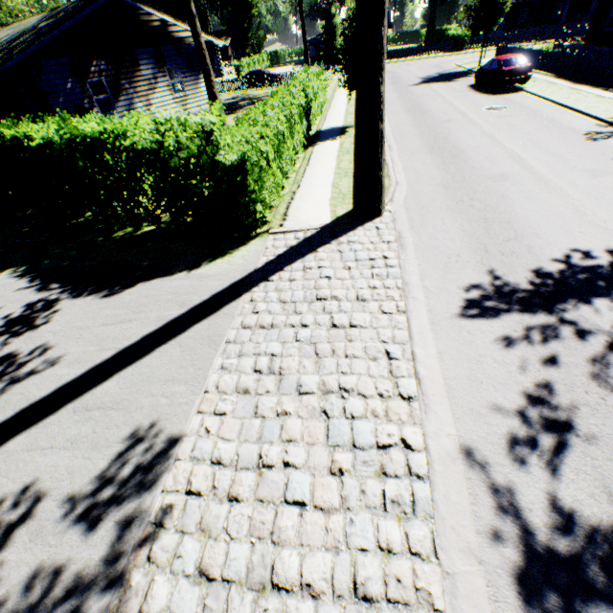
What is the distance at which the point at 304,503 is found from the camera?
3430mm

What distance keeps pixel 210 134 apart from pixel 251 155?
1028 mm

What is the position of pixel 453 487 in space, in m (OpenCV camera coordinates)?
(1.65, 2.02, 3.43)

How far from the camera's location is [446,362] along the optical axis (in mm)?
4688

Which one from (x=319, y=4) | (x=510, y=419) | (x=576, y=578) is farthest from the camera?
(x=319, y=4)

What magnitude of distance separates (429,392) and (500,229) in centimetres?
520

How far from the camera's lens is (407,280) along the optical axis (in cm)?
627

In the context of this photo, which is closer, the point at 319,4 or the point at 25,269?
the point at 25,269

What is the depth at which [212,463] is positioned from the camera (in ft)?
12.9

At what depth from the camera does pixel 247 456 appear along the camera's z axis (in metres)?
3.93

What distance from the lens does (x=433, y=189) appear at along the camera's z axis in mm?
9516

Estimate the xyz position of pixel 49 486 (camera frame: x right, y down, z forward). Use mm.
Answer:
(-3325, 2322, 3963)

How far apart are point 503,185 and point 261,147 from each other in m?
7.20

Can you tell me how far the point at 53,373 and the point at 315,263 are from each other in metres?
5.43

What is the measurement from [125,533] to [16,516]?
4.92ft

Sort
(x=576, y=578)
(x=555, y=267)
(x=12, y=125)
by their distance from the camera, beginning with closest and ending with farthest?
(x=576, y=578)
(x=555, y=267)
(x=12, y=125)

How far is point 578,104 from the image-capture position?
14805mm

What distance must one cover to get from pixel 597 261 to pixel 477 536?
5964 mm

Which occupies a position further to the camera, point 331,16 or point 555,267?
point 331,16

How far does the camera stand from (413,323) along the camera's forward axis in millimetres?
5363

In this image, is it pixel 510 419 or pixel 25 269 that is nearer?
pixel 510 419

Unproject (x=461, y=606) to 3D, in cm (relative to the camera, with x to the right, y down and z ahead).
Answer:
(138, 268, 273)

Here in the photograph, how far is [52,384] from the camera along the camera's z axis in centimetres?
525
